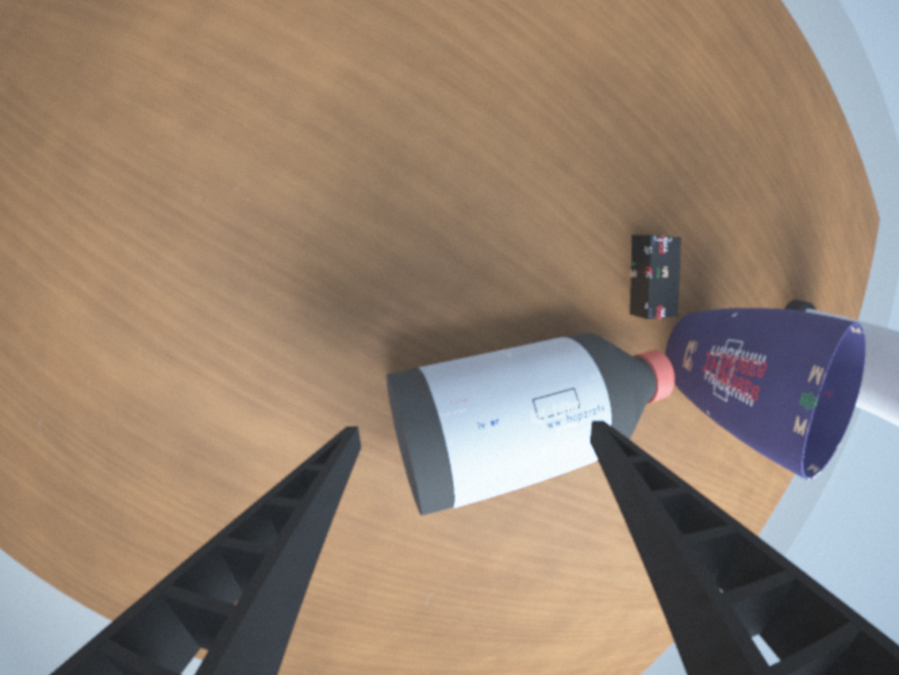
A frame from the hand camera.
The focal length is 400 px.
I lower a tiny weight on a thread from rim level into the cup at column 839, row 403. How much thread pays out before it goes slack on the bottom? ~121 millimetres
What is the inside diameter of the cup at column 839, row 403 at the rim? ~92 millimetres
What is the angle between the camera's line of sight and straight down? ~20°
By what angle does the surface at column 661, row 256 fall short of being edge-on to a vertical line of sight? ~90°
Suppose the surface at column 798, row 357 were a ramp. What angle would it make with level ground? ~88°
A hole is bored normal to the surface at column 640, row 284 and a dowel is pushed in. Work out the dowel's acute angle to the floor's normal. ~90°
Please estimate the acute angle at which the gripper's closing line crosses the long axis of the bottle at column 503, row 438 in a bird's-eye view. ~5°
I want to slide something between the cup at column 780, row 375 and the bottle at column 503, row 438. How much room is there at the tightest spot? ~29 millimetres
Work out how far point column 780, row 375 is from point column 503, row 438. ~149 millimetres
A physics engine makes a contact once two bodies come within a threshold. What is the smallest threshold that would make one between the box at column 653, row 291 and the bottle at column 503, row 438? ~19 millimetres
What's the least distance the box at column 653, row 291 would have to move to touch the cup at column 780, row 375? ~16 millimetres
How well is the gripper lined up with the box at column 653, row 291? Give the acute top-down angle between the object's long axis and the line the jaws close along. ~90°
